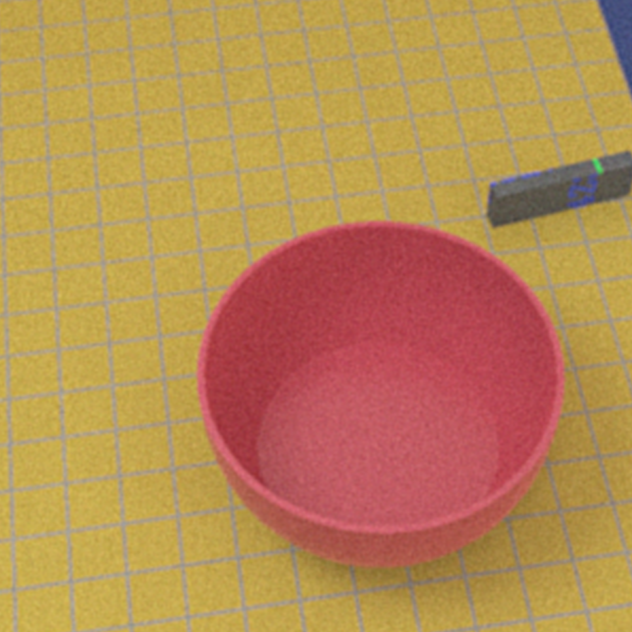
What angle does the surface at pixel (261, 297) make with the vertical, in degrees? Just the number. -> 7
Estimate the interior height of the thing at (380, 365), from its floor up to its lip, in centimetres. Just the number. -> 6.0
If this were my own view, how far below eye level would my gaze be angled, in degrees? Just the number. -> 56
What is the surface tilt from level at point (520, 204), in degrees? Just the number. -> 90
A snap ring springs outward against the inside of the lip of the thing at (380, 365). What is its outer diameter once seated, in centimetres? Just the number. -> 13.6
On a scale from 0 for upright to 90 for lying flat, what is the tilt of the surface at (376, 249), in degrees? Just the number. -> 4
